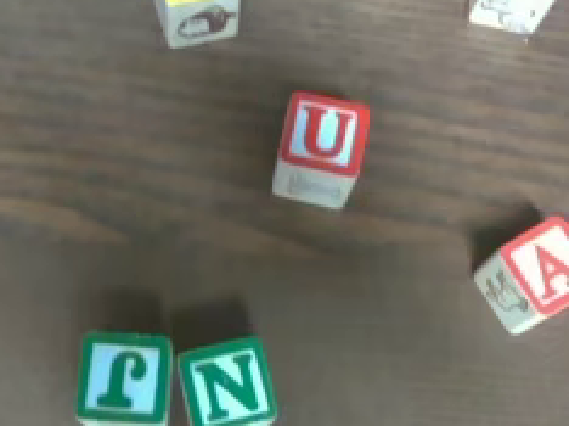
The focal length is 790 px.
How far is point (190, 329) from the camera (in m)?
0.302
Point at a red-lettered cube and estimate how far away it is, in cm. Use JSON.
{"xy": [541, 273], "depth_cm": 28.5}
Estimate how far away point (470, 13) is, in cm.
34.0
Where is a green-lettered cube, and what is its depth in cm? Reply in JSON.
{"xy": [125, 359], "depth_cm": 26.7}
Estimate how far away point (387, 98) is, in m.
0.331
